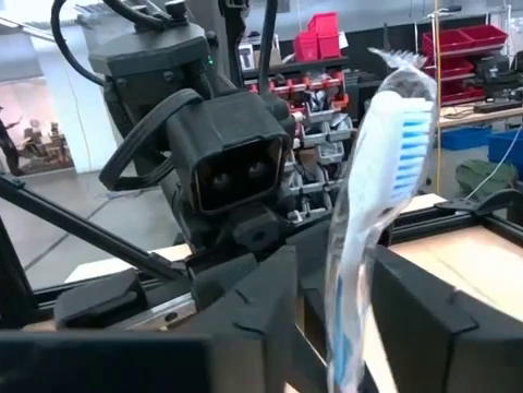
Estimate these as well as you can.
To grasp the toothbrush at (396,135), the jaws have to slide right.
